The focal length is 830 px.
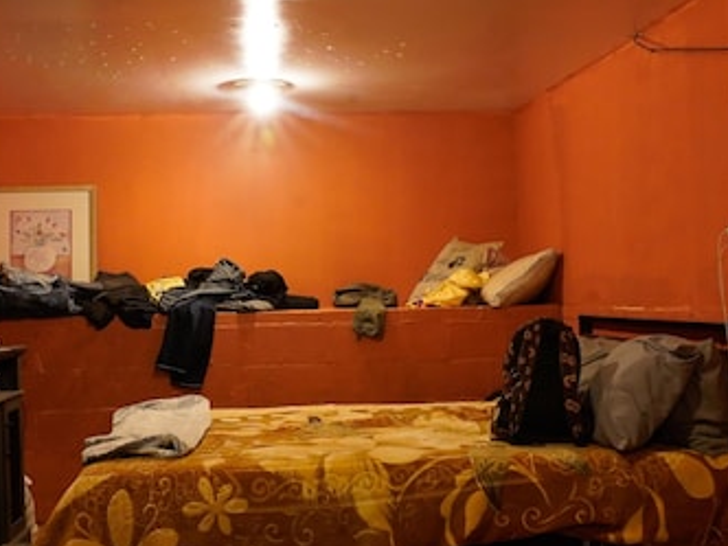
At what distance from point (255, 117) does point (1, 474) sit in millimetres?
2439

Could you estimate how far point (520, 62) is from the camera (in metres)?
3.96

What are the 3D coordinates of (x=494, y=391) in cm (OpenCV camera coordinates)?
(68, 62, 436)

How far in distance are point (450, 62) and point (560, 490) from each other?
7.10 feet

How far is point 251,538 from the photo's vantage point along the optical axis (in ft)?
7.84

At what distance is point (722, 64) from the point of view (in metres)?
2.98

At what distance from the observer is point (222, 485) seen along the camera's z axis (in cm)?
241

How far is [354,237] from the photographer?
4983mm

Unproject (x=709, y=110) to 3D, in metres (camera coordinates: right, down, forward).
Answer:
(1.23, -0.58, 3.06)

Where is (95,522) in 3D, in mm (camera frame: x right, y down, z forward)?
(-774, 720, 2334)

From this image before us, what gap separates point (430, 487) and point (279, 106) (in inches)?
111

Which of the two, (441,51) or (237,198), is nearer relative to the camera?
(441,51)

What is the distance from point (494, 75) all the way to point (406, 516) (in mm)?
2488

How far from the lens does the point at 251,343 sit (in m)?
4.22

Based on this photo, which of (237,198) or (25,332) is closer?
(25,332)

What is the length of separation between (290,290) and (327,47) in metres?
1.72

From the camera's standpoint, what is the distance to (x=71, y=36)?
3.34m

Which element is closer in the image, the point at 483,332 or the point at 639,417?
the point at 639,417

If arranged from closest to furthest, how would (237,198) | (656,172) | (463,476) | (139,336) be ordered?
(463,476)
(656,172)
(139,336)
(237,198)

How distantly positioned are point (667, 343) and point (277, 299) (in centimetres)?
217

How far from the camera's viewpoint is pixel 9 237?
4706 mm

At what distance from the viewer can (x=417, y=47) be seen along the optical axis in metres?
3.66

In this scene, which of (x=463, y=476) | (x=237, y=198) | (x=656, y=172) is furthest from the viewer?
(x=237, y=198)
